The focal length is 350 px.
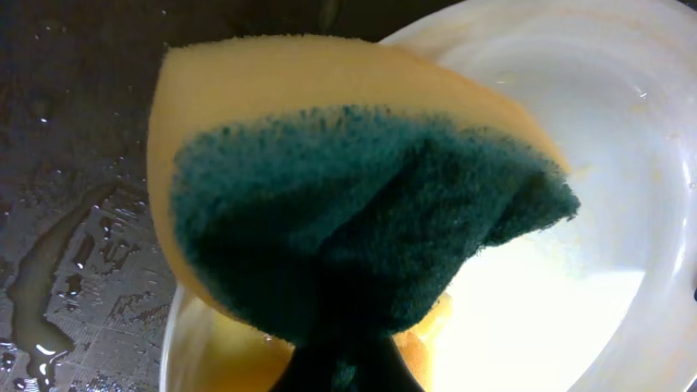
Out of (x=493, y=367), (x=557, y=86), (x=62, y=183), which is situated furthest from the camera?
(x=493, y=367)

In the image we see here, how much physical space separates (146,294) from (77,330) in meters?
0.018

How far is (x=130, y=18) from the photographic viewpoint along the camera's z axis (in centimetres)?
6.8

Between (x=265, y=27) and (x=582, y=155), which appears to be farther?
(x=582, y=155)

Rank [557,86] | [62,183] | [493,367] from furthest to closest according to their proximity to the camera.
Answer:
[493,367] → [557,86] → [62,183]

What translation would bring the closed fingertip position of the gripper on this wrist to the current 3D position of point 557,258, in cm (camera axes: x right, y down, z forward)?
(7.3, -1.2, 2.7)

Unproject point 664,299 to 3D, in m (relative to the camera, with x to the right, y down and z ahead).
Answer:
(0.125, 0.041, 0.139)

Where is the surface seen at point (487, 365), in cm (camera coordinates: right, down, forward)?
(5.2, 6.3, 13.2)

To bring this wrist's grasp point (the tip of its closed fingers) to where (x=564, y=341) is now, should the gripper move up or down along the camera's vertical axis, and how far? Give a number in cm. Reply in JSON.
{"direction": "down", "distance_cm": 2.3}

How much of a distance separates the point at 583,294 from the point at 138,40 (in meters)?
0.159

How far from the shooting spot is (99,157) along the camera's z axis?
74mm

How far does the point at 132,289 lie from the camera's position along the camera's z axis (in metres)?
0.086

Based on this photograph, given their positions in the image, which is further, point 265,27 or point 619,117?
point 619,117

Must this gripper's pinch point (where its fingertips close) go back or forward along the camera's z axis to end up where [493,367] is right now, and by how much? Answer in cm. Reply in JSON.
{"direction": "forward", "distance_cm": 3.8}

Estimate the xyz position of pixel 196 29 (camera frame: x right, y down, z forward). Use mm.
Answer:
(-31, -34, 72)

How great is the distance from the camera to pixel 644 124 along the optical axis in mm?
109

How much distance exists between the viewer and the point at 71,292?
82mm

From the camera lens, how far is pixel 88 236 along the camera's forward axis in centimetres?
7.9

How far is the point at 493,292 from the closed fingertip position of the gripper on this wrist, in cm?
5.5

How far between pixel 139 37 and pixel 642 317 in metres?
0.193

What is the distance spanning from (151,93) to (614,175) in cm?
13.7

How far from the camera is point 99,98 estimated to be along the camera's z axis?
7.1 cm

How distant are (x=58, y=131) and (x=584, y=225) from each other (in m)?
0.149

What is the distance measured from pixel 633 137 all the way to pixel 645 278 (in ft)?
0.204

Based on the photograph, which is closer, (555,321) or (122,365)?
(122,365)

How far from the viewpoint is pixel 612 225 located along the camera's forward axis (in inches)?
4.86

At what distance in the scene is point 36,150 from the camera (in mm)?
71
